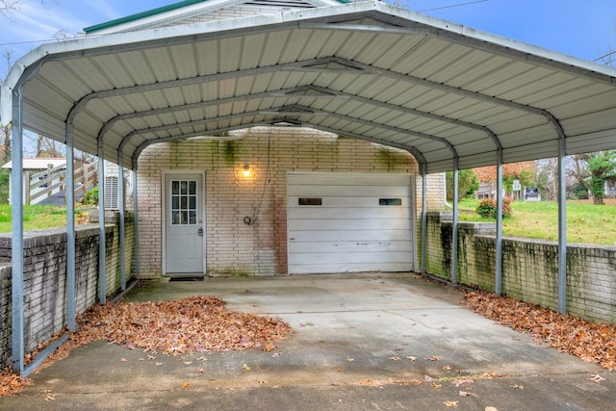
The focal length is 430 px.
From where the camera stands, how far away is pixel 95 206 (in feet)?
37.3

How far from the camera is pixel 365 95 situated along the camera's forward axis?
671cm

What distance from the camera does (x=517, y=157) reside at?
6.82 m

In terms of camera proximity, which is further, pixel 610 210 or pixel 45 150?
pixel 45 150

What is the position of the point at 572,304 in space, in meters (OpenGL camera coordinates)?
(3.45, -1.30, -5.68)

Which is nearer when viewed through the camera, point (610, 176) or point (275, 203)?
point (275, 203)

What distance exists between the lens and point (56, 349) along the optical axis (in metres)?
4.38

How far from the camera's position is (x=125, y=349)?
4.48 m

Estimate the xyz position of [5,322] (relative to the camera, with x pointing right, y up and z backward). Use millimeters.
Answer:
(-2517, -976, -3613)

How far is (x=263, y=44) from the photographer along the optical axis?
4461 mm

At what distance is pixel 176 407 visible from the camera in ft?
10.5

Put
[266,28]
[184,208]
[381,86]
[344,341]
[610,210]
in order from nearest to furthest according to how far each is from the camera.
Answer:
[266,28] → [344,341] → [381,86] → [184,208] → [610,210]

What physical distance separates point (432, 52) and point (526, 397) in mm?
3433

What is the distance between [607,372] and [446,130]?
15.5 feet

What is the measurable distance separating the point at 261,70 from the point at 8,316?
3552mm

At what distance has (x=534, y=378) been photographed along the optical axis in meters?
3.78

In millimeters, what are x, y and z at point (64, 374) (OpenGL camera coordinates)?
(-2131, -1486, -3811)

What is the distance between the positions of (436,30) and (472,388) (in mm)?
3246

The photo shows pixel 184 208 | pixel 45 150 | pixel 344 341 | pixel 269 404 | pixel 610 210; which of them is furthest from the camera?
pixel 45 150

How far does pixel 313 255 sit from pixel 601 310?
565 cm

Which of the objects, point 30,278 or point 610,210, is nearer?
point 30,278

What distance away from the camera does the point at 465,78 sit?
5230 millimetres

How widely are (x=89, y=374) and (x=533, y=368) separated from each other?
13.2ft
